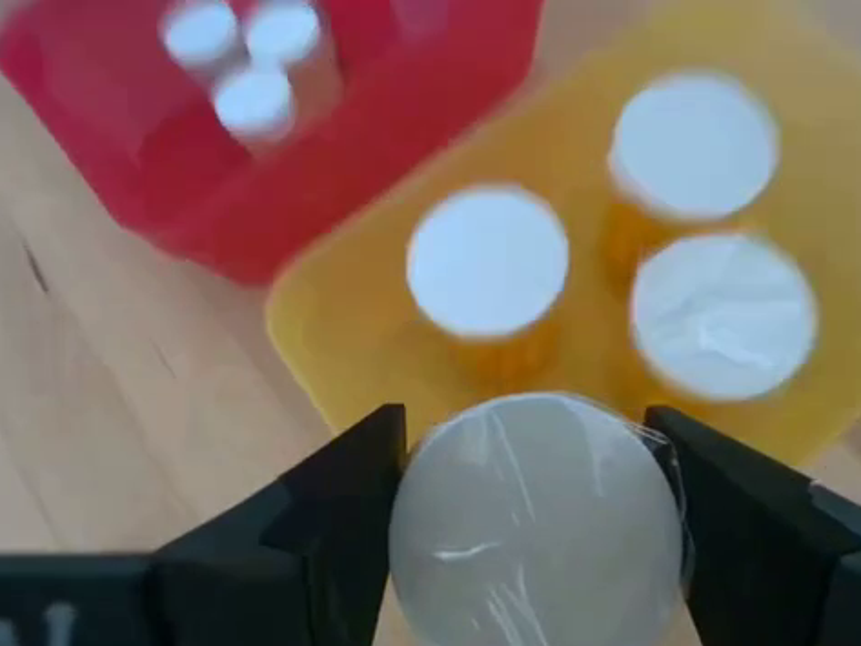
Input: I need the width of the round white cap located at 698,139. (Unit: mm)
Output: 45 millimetres
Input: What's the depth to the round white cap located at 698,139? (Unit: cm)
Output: 16.8 centimetres
